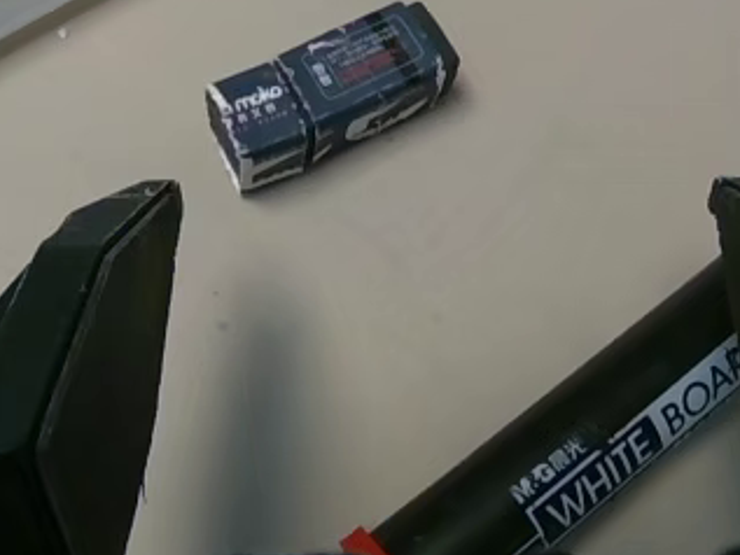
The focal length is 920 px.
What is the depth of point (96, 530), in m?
0.086
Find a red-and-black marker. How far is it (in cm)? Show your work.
Location: (636, 399)
Edges: (532, 407), (603, 502)
Size in the image = √((603 − 532)² + (502 − 407)²) = 119 px
Real size ≈ 1.7 cm
Depth = focal length × real size ÷ size in the image = 920 × 1.7 ÷ 119 = 13.1 cm
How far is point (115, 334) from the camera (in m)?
0.094
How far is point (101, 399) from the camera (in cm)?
8.9
